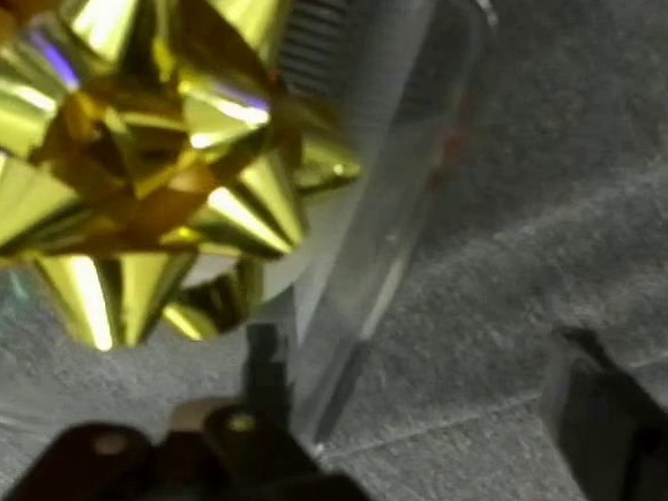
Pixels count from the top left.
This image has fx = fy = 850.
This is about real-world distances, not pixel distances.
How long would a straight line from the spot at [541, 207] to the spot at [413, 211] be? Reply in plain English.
The actual distance between the spot at [541, 207] and the spot at [413, 211] is close to 3.1 centimeters.
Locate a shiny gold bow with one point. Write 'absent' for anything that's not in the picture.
[114, 124]
